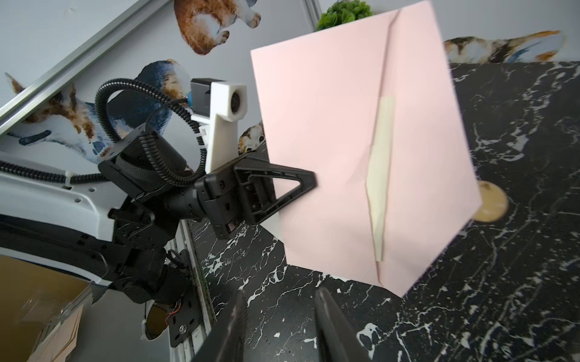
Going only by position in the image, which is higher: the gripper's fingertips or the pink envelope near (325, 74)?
the pink envelope near (325, 74)

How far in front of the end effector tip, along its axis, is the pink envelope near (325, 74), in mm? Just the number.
108

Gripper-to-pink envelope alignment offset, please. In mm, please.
31 to the right / 88 up

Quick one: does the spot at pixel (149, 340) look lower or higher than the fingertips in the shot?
lower

